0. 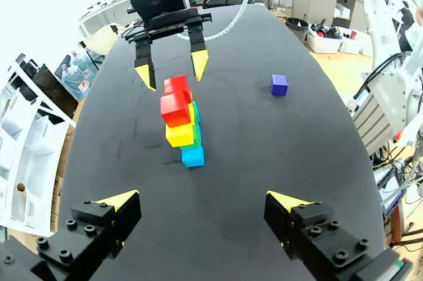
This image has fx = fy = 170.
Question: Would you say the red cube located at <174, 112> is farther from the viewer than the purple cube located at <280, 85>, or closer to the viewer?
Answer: closer

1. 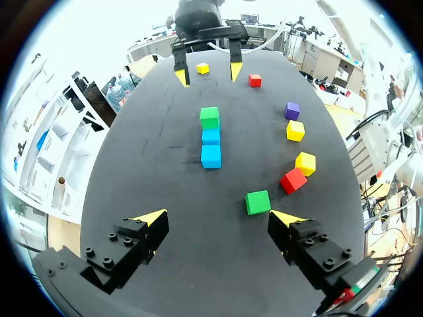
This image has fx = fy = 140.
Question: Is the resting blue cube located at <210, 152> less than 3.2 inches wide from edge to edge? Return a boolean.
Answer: true

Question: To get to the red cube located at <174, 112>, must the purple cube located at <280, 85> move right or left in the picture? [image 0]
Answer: left

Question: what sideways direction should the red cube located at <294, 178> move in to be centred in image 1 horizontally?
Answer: left

